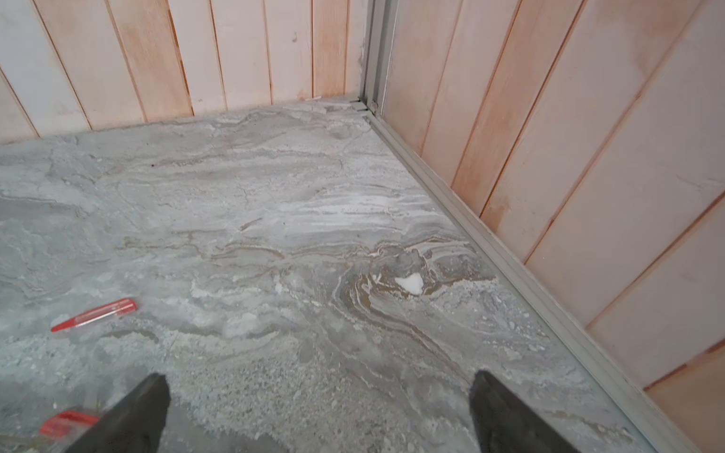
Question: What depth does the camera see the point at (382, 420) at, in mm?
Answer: 185 millimetres.

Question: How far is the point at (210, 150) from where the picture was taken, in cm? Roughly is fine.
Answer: 35 centimetres.

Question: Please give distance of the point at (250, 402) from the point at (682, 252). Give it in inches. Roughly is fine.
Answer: 10 inches.

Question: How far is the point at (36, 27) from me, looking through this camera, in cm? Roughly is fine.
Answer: 31 centimetres.

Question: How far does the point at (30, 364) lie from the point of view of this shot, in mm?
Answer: 176 millimetres.

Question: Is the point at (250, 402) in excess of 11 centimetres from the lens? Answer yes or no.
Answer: Yes.

